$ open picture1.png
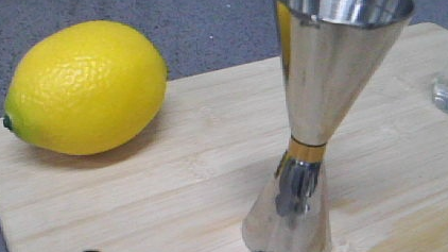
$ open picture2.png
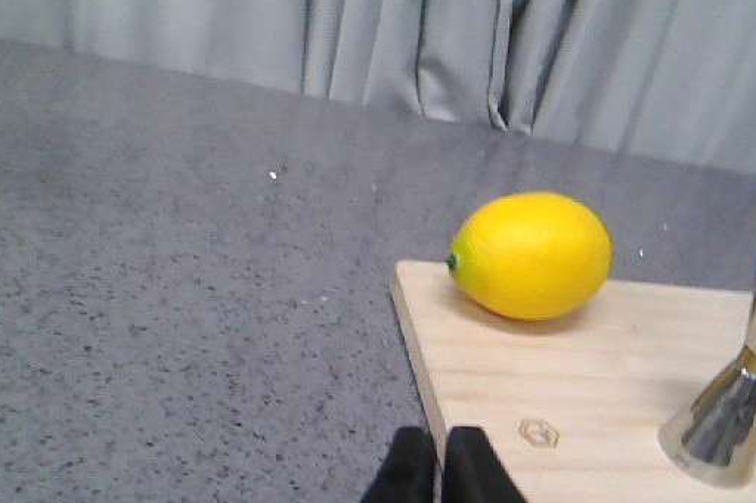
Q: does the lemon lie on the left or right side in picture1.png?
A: Left
